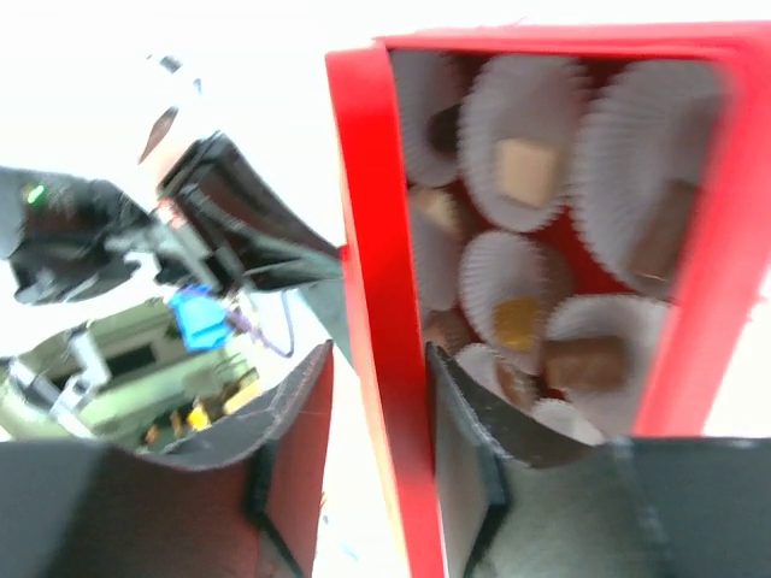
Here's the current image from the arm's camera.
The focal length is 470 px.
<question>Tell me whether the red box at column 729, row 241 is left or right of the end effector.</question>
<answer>right</answer>
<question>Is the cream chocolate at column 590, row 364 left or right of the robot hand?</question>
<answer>right</answer>
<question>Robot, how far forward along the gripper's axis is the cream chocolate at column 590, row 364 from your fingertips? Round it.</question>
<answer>around 4cm</answer>
